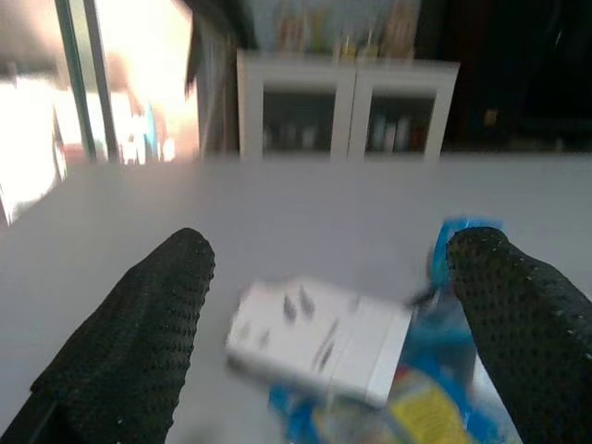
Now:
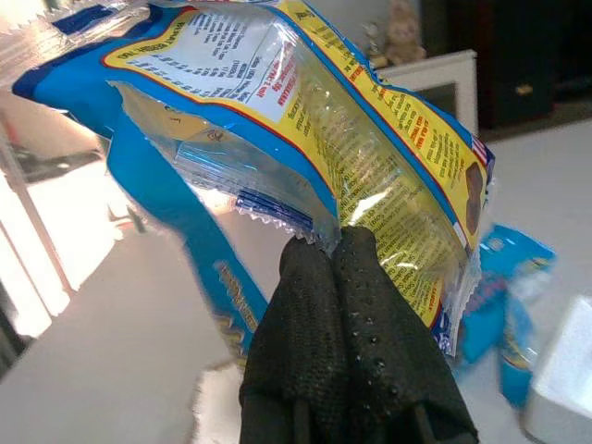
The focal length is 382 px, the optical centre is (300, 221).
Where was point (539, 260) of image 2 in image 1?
hidden
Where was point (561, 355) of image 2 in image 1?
hidden
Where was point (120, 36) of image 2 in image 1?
out of view
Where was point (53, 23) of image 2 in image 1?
out of view
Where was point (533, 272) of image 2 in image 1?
hidden
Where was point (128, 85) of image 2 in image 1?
out of view
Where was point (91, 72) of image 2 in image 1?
out of view
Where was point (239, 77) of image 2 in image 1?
out of view
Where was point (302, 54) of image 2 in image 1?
out of view
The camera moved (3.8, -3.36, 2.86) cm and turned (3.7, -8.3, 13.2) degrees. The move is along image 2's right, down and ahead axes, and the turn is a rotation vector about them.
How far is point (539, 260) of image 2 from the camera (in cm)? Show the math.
Same point in image 1: hidden, so can't triangulate
Depth by eye ≈ 33.1 cm
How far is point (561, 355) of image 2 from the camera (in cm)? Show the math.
Same point in image 1: hidden, so can't triangulate
Depth by eye ≈ 22.4 cm
